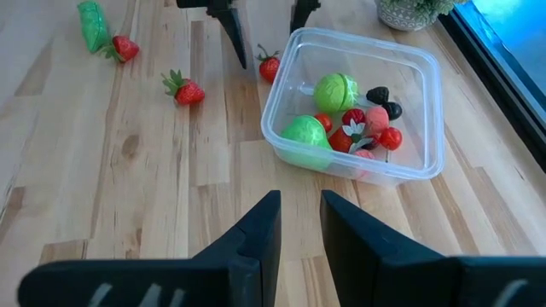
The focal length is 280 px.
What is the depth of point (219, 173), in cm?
29.5
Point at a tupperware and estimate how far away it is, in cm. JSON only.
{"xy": [391, 69], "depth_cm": 38.3}
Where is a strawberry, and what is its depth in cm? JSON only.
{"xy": [188, 94], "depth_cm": 32.8}
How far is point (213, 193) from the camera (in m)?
0.284
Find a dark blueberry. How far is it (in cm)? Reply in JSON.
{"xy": [378, 94], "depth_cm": 33.6}
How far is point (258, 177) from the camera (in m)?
0.296
